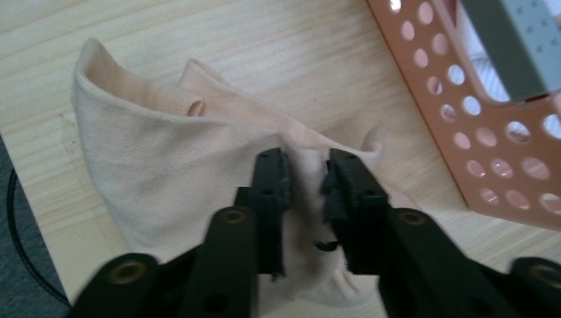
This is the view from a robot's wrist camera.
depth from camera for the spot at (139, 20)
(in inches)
6.0 in
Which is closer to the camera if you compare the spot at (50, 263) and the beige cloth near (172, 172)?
The beige cloth near (172, 172)
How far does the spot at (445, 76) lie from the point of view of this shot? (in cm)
12.9 cm
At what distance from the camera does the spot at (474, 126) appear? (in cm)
12.7 cm
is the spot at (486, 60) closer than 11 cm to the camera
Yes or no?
No
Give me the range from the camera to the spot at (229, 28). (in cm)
15.7 cm
